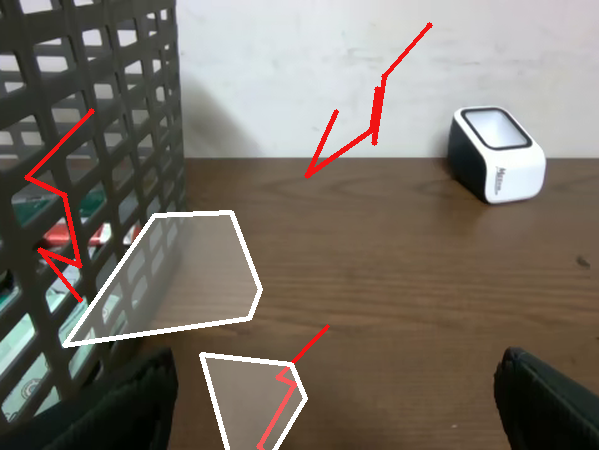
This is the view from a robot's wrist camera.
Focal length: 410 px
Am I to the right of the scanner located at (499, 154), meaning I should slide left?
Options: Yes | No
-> No
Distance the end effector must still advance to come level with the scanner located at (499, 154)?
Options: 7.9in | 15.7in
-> 15.7in
